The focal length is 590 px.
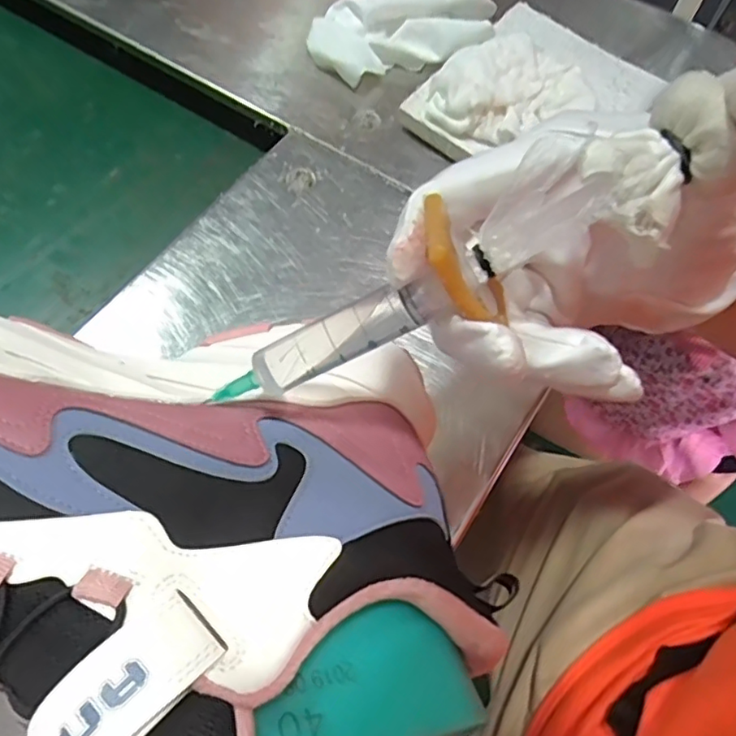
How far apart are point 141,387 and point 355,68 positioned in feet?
1.039

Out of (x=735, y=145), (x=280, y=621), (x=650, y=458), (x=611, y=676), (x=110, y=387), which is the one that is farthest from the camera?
(x=650, y=458)

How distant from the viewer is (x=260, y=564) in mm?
173

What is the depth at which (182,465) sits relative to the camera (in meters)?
0.183

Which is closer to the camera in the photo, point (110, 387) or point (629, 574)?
point (110, 387)

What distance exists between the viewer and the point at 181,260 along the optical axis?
358mm

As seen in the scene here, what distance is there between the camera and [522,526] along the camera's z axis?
50.9cm

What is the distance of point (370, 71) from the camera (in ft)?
1.381

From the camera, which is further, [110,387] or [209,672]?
[110,387]

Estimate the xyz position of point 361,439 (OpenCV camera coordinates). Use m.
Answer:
(-0.002, 0.026, 0.218)

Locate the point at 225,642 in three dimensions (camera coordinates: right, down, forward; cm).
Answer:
(-3.8, 7.4, 15.9)

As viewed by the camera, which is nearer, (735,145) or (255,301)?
(735,145)

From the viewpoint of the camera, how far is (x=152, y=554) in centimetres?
16.5

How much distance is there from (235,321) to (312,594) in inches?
7.94

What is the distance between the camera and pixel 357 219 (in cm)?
37.4

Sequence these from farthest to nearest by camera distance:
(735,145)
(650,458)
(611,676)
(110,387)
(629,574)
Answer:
(650,458)
(629,574)
(611,676)
(110,387)
(735,145)

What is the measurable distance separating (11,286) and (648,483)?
0.498 meters

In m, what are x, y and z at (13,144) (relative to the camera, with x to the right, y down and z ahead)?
(-0.261, -0.165, 0.437)

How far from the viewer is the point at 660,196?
149 mm

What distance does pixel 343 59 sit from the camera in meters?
0.423

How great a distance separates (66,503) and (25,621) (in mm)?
31

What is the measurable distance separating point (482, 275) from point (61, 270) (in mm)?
325

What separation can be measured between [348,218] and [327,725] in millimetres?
286
